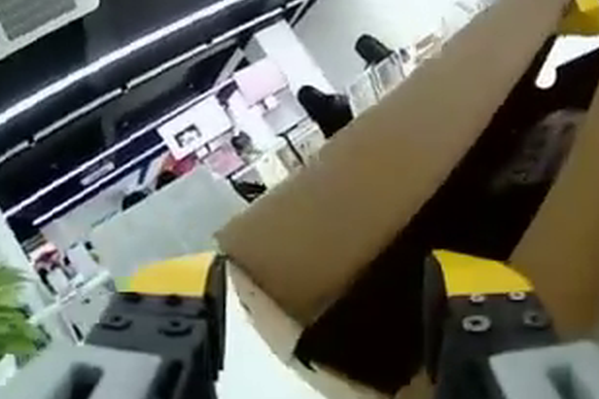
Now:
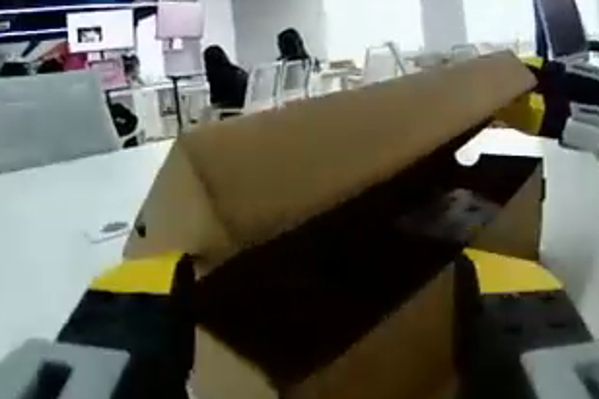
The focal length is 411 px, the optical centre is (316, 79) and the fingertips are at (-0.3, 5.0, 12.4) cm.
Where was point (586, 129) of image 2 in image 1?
out of view
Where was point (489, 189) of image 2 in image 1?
[576, 100]
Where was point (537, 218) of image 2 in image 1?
out of view
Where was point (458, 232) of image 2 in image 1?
[554, 163]
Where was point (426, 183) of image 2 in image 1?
[508, 133]
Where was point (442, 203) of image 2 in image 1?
[533, 140]
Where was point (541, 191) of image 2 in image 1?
out of view
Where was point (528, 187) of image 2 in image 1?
out of view
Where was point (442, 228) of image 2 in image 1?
[542, 166]
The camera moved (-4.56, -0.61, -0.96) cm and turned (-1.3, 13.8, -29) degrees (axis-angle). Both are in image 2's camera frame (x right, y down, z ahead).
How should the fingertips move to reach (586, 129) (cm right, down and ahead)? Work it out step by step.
Same point in image 1: out of view, so can't triangulate
Depth ≈ 25.3 cm
Right of the camera ≈ 19.8 cm
Down from the camera ≈ 3.6 cm
Offset = (right, down, depth) - fingertips = (19.8, 3.6, 25.3) - (-0.3, 5.0, 12.4) = (20.1, -1.4, 12.9) cm
If I closed now, would that point be between the fingertips? no
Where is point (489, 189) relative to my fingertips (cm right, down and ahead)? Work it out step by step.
Same point in image 1: (576, 100)
Lens distortion: too large to triangulate
Depth ≈ 33.3 cm
Right of the camera ≈ 15.3 cm
Down from the camera ≈ 9.8 cm
Offset = (right, down, depth) - fingertips = (15.3, 9.8, 33.3) - (-0.3, 5.0, 12.4) = (15.6, 4.8, 20.9) cm
If I closed now, would that point be between the fingertips? no
